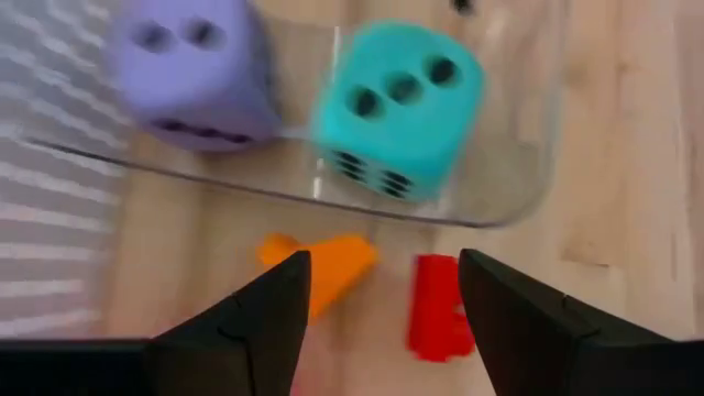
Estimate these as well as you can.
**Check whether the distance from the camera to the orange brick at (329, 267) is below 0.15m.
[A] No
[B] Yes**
[A]

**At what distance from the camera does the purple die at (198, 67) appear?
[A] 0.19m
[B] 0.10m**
[A]

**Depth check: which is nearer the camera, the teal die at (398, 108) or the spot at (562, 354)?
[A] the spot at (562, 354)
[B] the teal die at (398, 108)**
[A]

